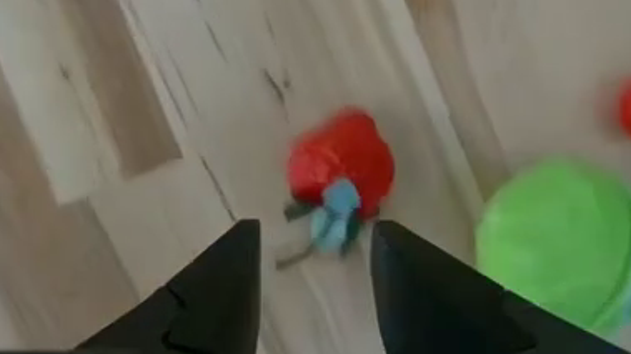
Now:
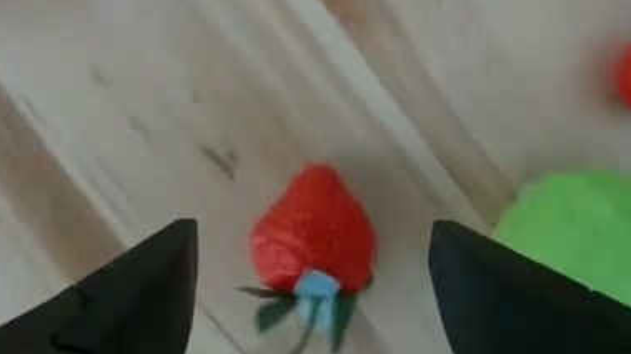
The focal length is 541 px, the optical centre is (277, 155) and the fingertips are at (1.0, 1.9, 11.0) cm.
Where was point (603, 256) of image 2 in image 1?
[576, 230]
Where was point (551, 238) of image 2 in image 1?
[538, 207]
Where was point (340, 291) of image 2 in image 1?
[357, 209]
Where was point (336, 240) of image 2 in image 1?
[364, 165]
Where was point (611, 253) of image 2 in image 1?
[583, 231]
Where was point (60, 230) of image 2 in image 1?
[124, 110]
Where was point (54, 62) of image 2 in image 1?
out of view
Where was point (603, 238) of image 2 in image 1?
[579, 218]
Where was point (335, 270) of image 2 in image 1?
[360, 186]
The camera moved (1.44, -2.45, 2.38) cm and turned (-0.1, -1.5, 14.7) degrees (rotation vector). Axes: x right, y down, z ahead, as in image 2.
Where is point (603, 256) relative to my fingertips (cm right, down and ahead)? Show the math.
In image 1: (576, 230)
Lens distortion: small
With the camera's turn undone = (576, 230) rotated by (0.1, 1.5, -14.7) degrees = (604, 149)
Shift in y = 149 − 256 = -107 px
Pixels from centre = 149 − 155 = -6 px
Depth = (focal length × move down − pixels from centre × move ahead) ÷ shift = (541 × (-2.45) − (-6) × 2.38) ÷ (-107) = (-1325.45 − (-14.28)) ÷ (-107) = -1311.17 ÷ (-107) = 12.3 cm
Right of the camera = (x − centre x) × depth ÷ focal length = (603 − 277) × 12.3 ÷ 541 = 7.4 cm
Down from the camera = (y − centre y) × depth ÷ focal length = (256 − 155) × 12.3 ÷ 541 = 2.3 cm
Offset = (right, down, depth) − fingertips = (7.4, 2.3, 12.3) − (1.0, 1.9, 11.0) = (6.4, 0.4, 1.3) cm
Between the fingers? no
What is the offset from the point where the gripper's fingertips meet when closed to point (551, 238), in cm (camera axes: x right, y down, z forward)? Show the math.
In image 1: (538, 207)
Lens distortion: small
With the camera's turn undone = (538, 207) rotated by (0.1, 1.5, -14.7) degrees = (560, 136)
Shift in y = 136 − 238 = -102 px
Pixels from centre = 136 − 155 = -19 px
Depth = (focal length × move down − pixels from centre × move ahead) ÷ shift = (541 × (-2.45) − (-19) × 2.38) ÷ (-102) = (-1325.45 − (-45.22)) ÷ (-102) = -1280.23 ÷ (-102) = 12.6 cm
Right of the camera = (x − centre x) × depth ÷ focal length = (551 − 277) × 12.6 ÷ 541 = 6.4 cm
Down from the camera = (y − centre y) × depth ÷ focal length = (238 − 155) × 12.6 ÷ 541 = 1.9 cm
Offset = (right, down, depth) − fingertips = (6.4, 1.9, 12.6) − (1.0, 1.9, 11.0) = (5.4, 0.0, 1.6) cm
Between the fingers? no
